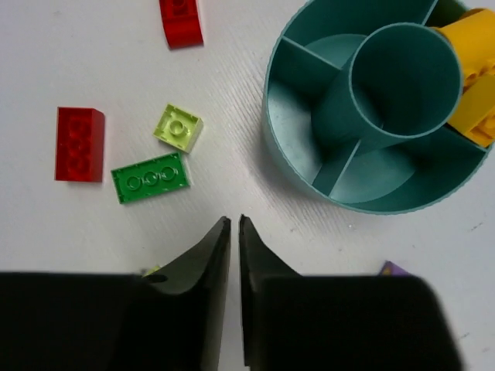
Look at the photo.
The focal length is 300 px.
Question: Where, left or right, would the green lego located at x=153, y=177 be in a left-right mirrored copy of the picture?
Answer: right

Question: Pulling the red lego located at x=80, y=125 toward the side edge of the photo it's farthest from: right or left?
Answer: right

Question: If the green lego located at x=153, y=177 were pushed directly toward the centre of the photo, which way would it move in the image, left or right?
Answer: right

